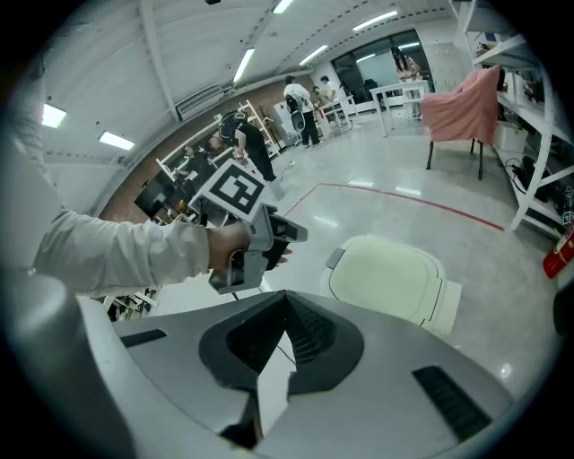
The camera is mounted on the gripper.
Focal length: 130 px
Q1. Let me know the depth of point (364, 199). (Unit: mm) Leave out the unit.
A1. 963

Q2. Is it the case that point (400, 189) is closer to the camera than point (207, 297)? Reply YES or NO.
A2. YES.

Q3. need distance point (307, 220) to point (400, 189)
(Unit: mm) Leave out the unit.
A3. 785

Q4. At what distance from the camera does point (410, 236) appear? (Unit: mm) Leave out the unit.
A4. 598

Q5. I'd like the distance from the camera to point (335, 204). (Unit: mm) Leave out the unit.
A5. 1087

